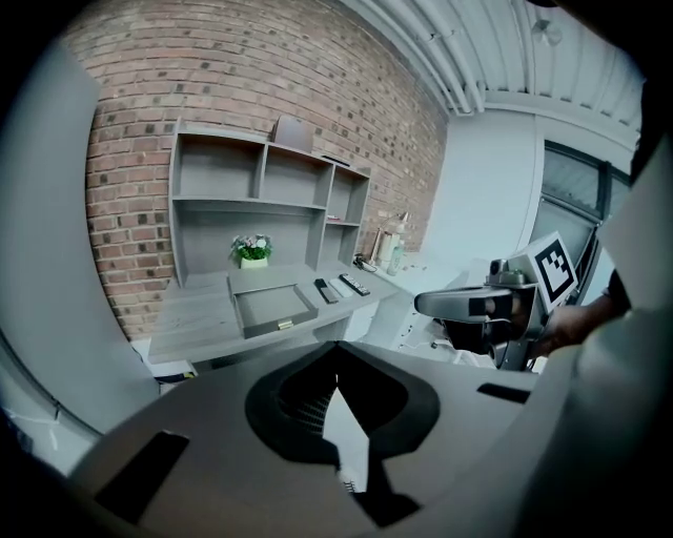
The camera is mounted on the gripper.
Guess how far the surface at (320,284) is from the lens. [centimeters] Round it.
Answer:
70 centimeters.
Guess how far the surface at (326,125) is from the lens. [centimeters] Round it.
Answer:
67 centimeters.
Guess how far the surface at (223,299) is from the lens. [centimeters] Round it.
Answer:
49 centimeters.
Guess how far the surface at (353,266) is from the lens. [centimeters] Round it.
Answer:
104 centimeters.
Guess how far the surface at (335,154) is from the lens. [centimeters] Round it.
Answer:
78 centimeters.
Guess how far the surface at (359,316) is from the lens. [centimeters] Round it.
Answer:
75 centimeters.
